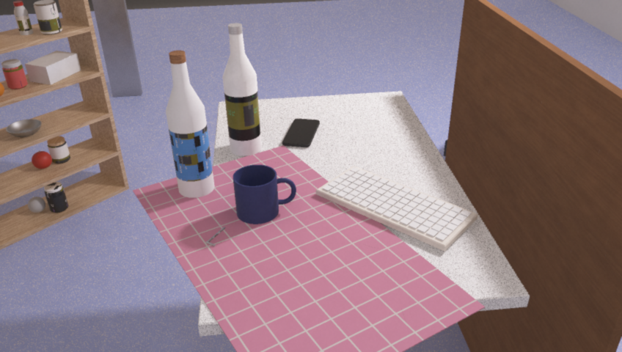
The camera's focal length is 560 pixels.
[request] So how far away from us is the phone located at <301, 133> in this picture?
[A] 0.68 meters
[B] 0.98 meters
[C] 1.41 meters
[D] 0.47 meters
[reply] [C] 1.41 meters
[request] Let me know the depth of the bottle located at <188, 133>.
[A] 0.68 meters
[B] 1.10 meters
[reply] [B] 1.10 meters
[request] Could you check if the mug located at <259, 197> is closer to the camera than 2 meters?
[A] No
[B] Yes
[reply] [B] Yes
